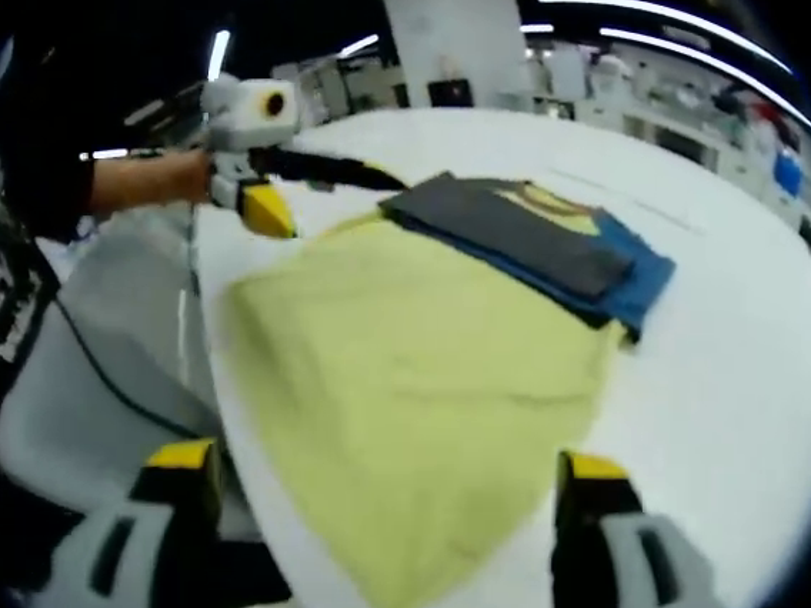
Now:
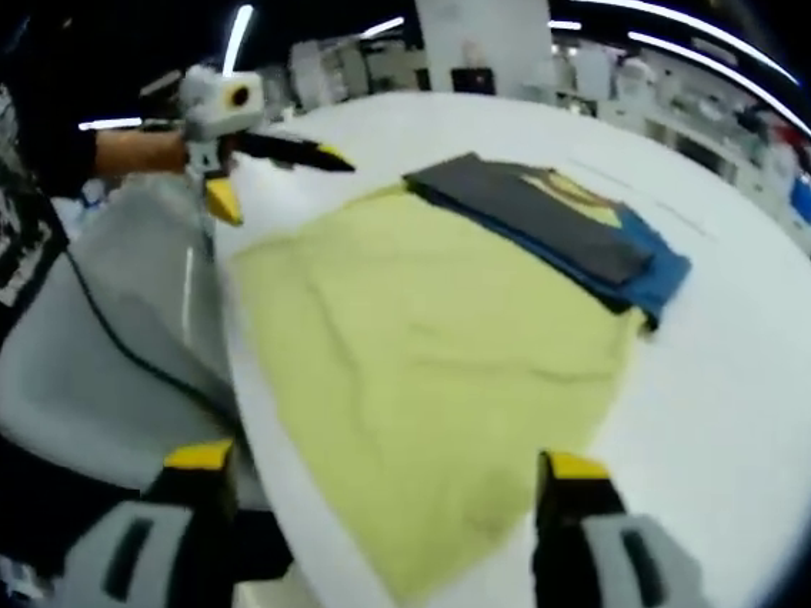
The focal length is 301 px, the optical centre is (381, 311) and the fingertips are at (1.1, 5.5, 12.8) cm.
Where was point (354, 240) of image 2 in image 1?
[333, 273]
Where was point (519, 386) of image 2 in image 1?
[495, 413]
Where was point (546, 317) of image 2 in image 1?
[521, 340]
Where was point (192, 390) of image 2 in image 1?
[183, 430]
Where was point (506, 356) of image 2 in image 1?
[481, 383]
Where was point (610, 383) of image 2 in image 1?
[589, 401]
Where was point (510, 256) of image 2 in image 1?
[485, 278]
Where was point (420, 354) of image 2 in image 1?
[399, 387]
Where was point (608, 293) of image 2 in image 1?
[586, 308]
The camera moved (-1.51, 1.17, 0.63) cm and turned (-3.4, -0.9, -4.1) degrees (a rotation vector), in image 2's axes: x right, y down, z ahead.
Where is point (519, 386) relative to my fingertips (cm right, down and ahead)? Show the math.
Match in image 1: (495, 413)
Lens distortion: too large to triangulate
Depth by eye ≈ 16.5 cm
Right of the camera ≈ 8.3 cm
Down from the camera ≈ 4.5 cm
Offset = (right, down, depth) − fingertips = (8.3, 4.5, 16.5) − (1.1, 5.5, 12.8) = (7.2, -1.0, 3.7) cm
Between the fingers? no
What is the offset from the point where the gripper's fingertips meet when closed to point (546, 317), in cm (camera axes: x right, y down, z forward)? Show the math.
Match in image 1: (521, 340)
Lens distortion: too large to triangulate
Depth by eye ≈ 19.5 cm
Right of the camera ≈ 11.9 cm
Down from the camera ≈ 0.5 cm
Offset = (right, down, depth) − fingertips = (11.9, 0.5, 19.5) − (1.1, 5.5, 12.8) = (10.8, -5.0, 6.7) cm
Between the fingers? no
